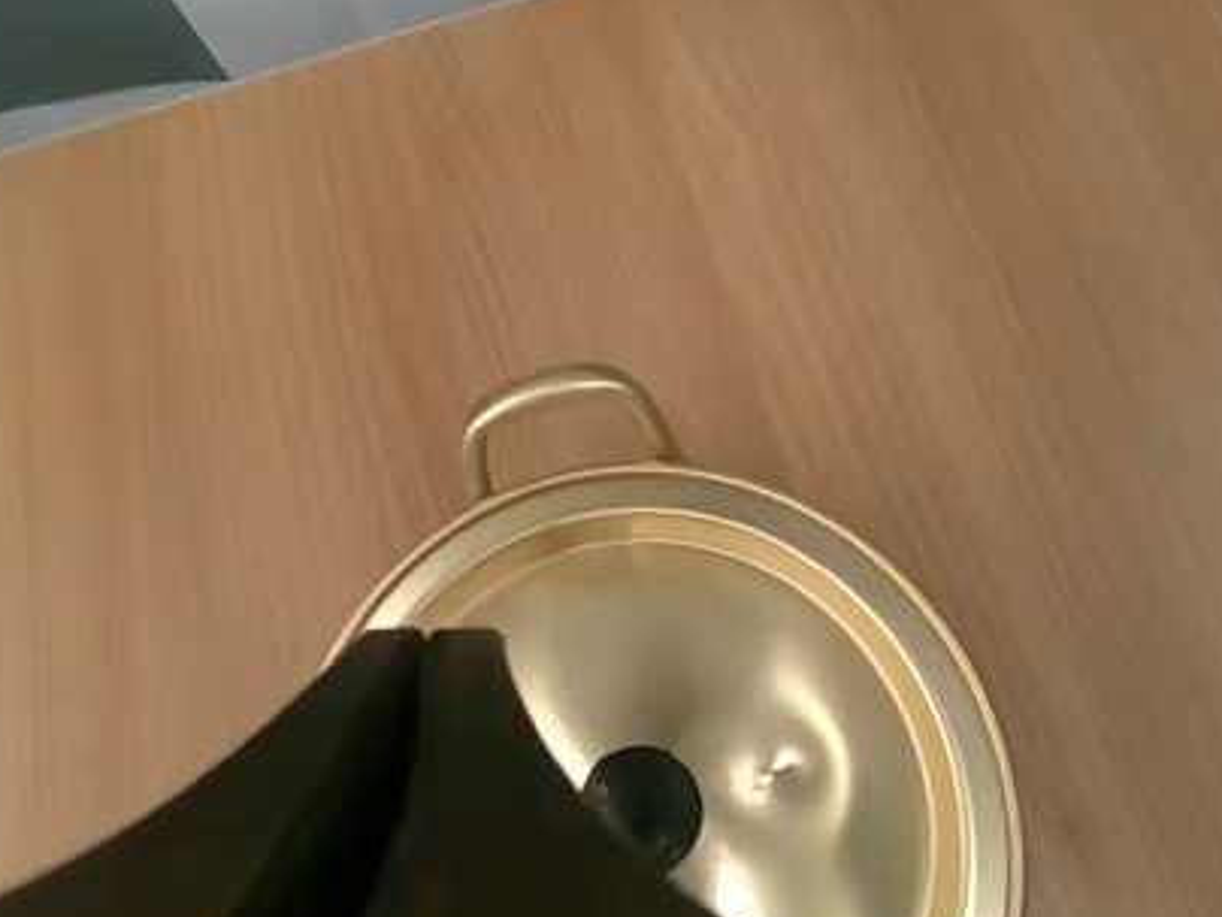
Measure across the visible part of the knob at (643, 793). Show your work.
Real size: about 2.6 cm
Edges: (606, 756), (694, 844)
Apparent size = sqrt((694 - 606)^2 + (844 - 756)^2) = 124 px
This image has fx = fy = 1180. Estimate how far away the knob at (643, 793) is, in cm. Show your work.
Distance from the camera = focal length * real size / apparent size = 1180 * 2.6 / 124 = 24.7 cm
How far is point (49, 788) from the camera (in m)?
0.367
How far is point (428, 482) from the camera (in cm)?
38.5
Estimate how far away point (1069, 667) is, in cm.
33.4
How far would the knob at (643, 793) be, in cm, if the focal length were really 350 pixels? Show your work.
Distance from the camera = focal length * real size / apparent size = 350 * 2.6 / 124 = 7.3 cm
